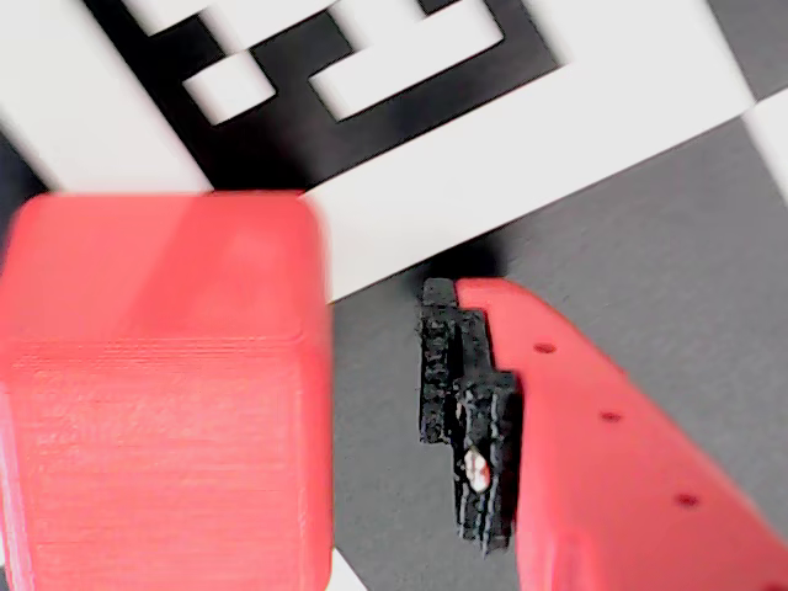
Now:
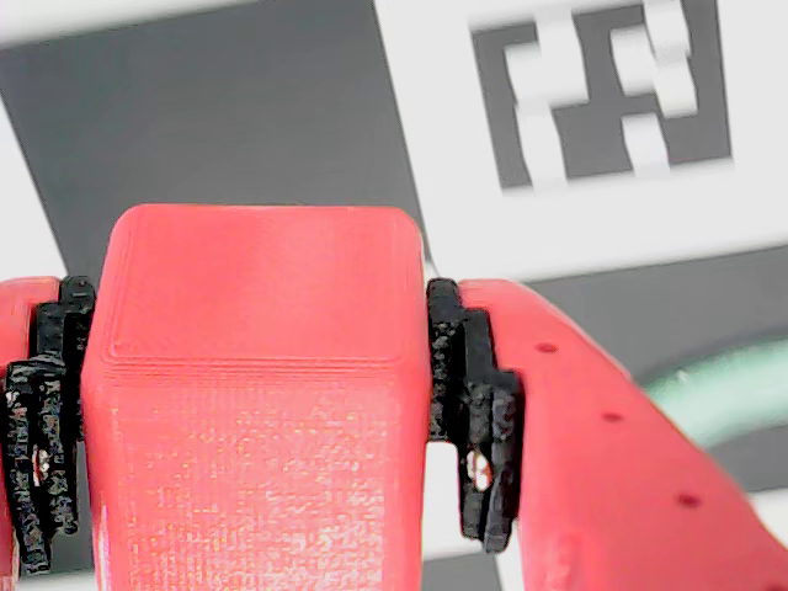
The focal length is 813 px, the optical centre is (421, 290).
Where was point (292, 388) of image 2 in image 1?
moved
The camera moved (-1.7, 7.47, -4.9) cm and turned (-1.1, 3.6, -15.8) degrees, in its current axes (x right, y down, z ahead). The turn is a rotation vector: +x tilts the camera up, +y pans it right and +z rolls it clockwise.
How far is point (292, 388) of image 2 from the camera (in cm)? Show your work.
Same point in image 1: it moved, so can't triangulate
Estimated depth ~ 9.2 cm
